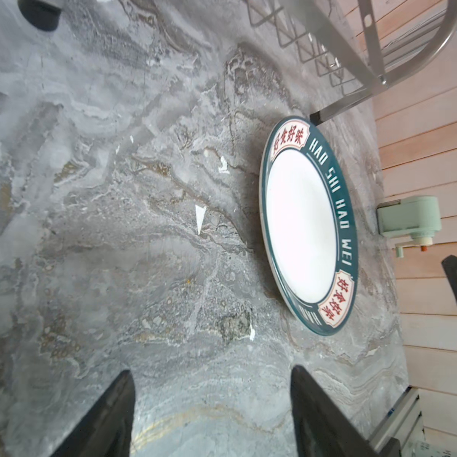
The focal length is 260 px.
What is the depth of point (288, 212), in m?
0.262
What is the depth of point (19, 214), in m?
0.107
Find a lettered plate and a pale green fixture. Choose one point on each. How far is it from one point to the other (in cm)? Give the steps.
Lettered plate: at (307, 214), depth: about 29.3 cm
Pale green fixture: at (408, 216), depth: about 45.9 cm
Difference in the image plane: about 24.4 cm
Depth difference = 45.9 - 29.3 = 16.6 cm
Straight-line distance = sqrt(difference in the image plane^2 + depth difference^2) = sqrt(24.4^2 + 16.6^2) = 29.5 cm
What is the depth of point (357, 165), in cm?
45.4
